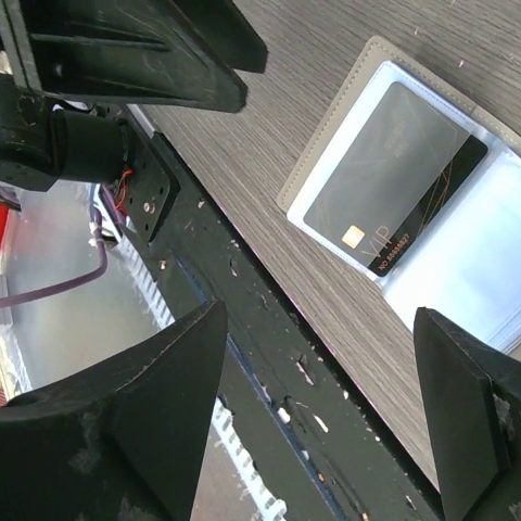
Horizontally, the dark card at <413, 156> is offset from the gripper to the right.
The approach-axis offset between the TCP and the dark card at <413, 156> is 98 mm.
